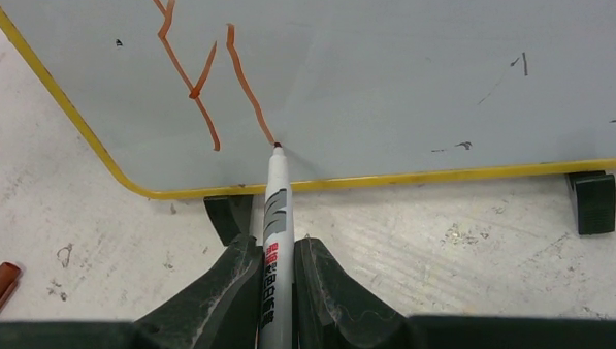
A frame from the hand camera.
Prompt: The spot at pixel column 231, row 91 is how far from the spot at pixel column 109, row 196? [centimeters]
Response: My estimate is 13.4 cm.

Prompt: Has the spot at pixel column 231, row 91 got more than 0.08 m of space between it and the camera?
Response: yes

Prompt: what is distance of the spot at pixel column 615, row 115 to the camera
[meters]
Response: Depth: 0.166 m.

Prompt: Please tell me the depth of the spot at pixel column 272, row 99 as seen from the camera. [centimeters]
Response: Approximately 18.2 cm.

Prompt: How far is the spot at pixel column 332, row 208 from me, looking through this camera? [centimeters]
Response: Close to 22.6 cm.

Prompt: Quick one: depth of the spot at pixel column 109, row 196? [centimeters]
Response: Its depth is about 26.8 cm.

